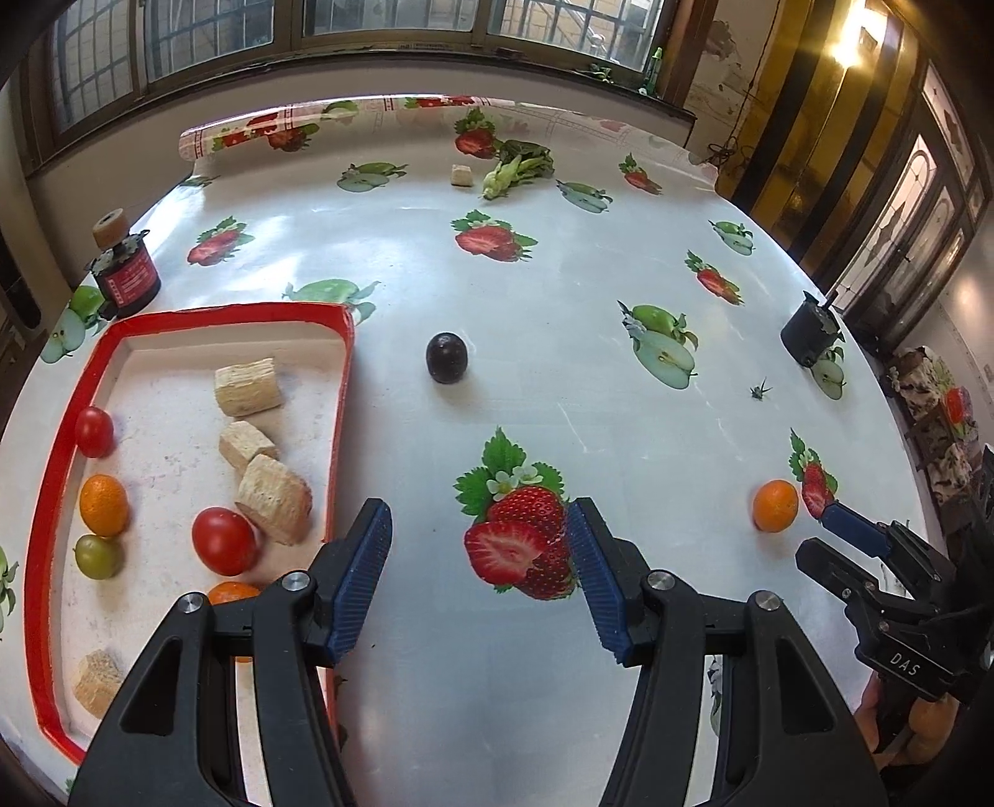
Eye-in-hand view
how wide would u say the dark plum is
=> Roughly 2.4 centimeters.
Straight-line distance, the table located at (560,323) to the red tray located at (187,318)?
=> Roughly 26.8 centimeters in a straight line.
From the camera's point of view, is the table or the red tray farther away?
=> It's the table.
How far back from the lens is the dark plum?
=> 21.5 centimeters or so.
